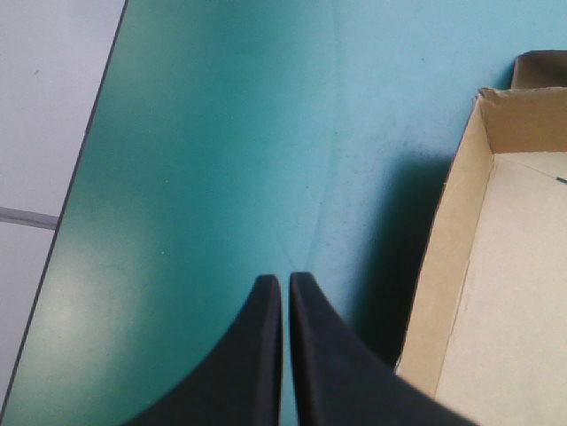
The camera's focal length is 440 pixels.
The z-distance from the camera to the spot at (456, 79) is 408 mm.
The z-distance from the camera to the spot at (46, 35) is 397 mm.
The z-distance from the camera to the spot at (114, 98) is 362 mm.
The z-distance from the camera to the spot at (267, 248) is 353 mm.
